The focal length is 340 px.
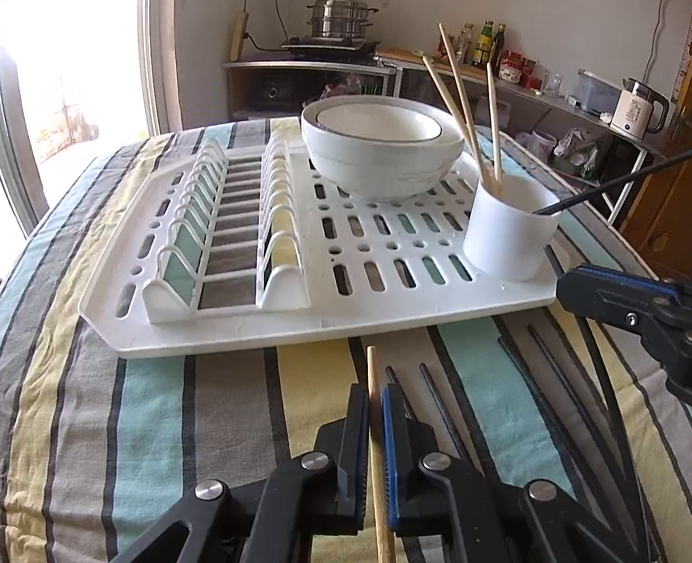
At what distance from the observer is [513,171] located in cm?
42.4

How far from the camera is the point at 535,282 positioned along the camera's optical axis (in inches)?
9.31

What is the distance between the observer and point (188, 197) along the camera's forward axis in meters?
0.285

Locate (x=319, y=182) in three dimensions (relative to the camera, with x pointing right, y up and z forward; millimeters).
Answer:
(-28, 103, 344)

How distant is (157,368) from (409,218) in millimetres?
237

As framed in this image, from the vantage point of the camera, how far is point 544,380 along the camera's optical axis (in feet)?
0.622

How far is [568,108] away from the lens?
0.990 m

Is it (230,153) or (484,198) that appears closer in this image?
(484,198)

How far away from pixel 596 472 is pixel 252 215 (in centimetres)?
32.7

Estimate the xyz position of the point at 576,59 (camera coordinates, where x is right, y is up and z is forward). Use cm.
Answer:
(101.9, 106.1, 105.6)

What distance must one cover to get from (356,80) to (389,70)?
18.1 cm

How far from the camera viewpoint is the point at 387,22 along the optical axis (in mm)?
1286

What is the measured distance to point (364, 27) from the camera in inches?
45.88

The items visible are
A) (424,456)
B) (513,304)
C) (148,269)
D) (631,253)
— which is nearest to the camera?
(424,456)

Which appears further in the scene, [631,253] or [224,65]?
[224,65]

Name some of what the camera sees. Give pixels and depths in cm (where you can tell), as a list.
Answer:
- wooden chopstick (382, 499)
- cup (509, 238): 21.7 cm
- kettle (637, 108): 77.9 cm
- steamer pot (339, 16): 108.7 cm
- dish rack (325, 327): 20.1 cm

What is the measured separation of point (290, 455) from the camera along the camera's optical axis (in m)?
0.154

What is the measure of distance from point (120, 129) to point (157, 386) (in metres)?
1.571
